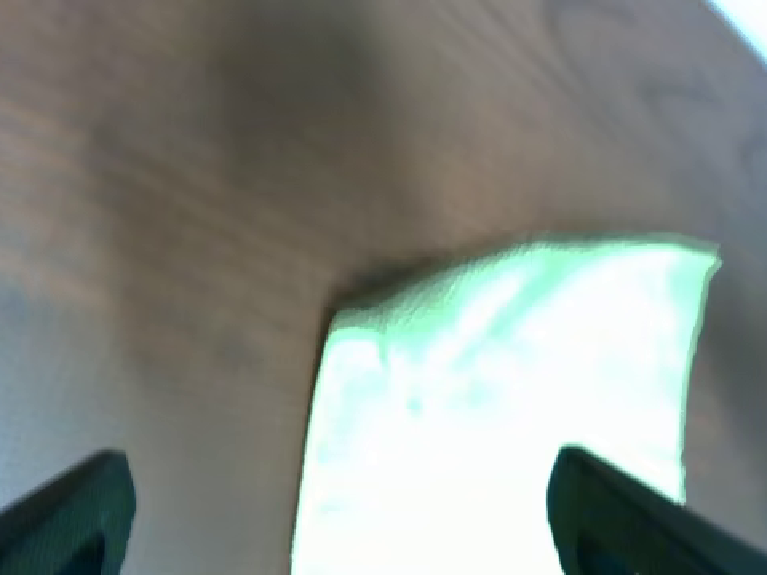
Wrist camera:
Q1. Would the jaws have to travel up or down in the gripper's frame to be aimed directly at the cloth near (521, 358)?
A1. down

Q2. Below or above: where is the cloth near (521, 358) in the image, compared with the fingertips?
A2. above

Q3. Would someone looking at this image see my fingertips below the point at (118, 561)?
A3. no

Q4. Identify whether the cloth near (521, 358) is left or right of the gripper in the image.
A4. right

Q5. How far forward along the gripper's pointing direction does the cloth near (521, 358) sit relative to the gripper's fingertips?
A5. roughly 17.5cm

